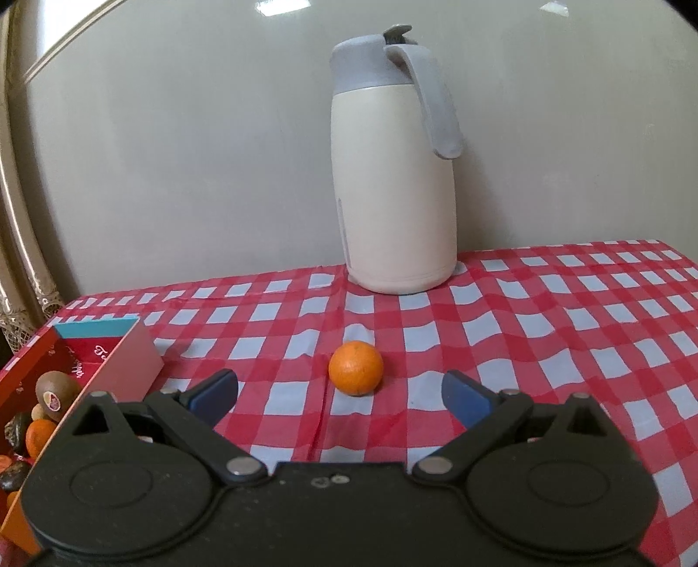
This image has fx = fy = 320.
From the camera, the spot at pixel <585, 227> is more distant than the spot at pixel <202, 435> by 13 inches.
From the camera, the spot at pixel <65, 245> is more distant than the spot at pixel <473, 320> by 9 inches.
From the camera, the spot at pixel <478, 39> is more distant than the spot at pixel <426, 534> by 10 inches.
